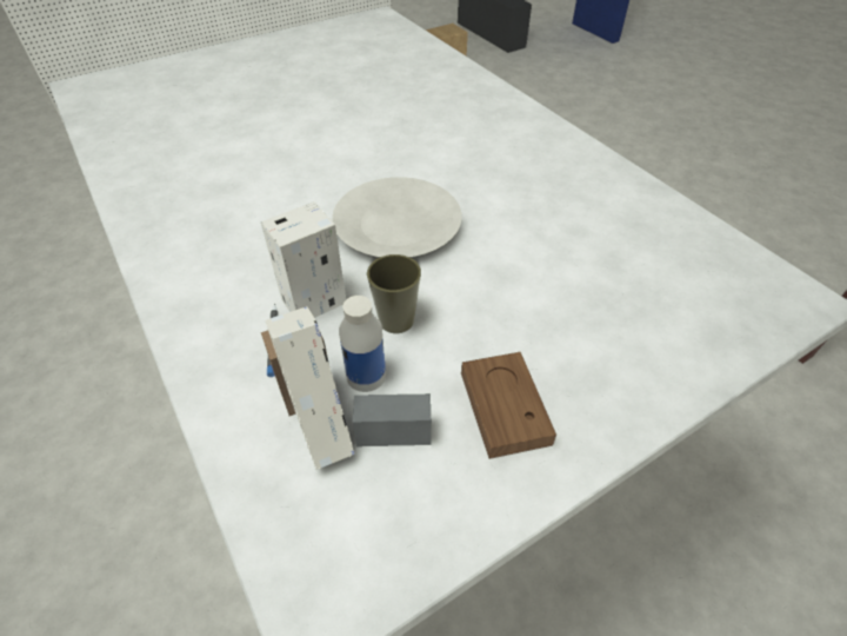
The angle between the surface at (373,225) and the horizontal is 0 deg.
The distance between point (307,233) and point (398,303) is 0.132 m.
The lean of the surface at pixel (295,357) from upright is 23 deg.
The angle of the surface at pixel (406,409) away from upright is 90 deg.
